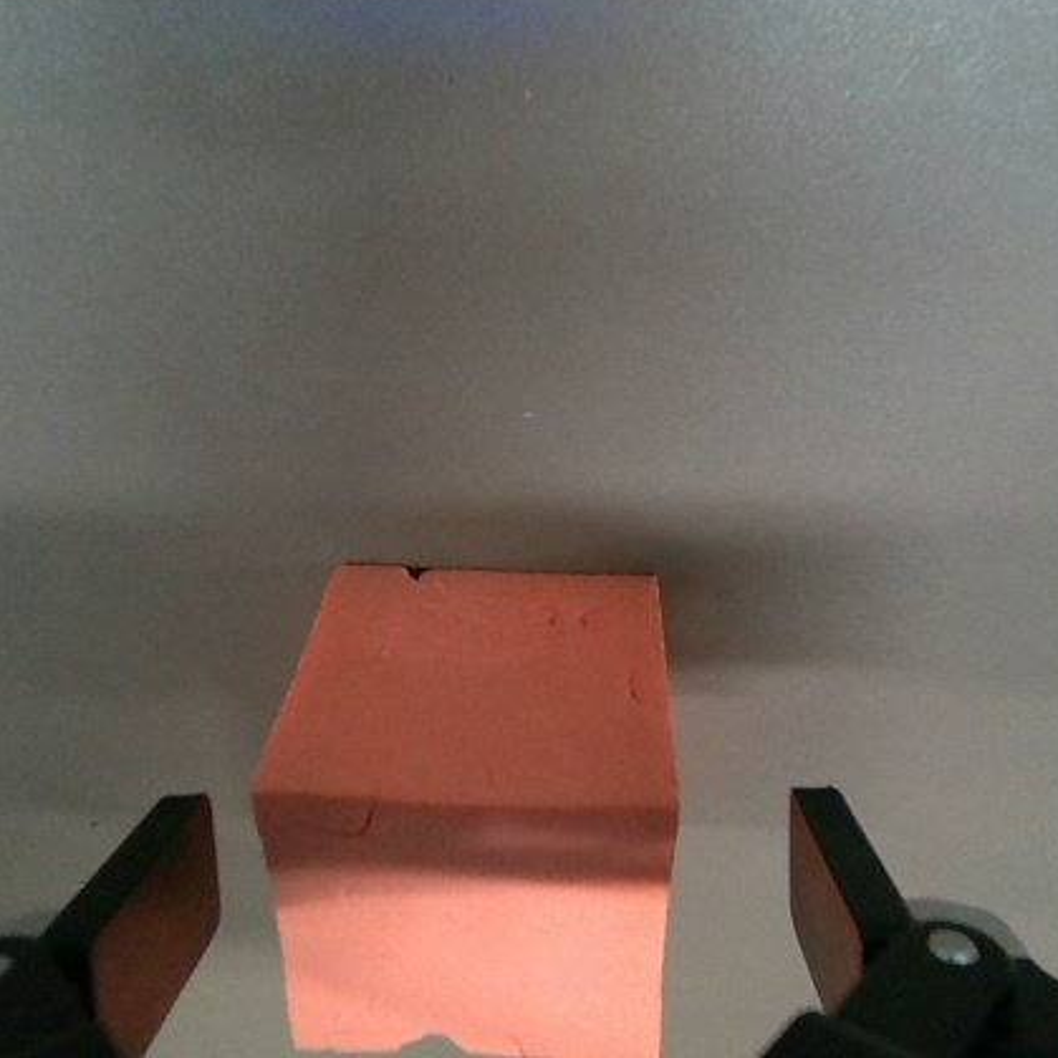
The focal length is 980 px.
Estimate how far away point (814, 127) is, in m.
0.15
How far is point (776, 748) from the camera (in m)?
0.21
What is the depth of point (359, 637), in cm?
17.9
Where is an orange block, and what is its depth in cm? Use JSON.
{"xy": [465, 786], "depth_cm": 15.0}
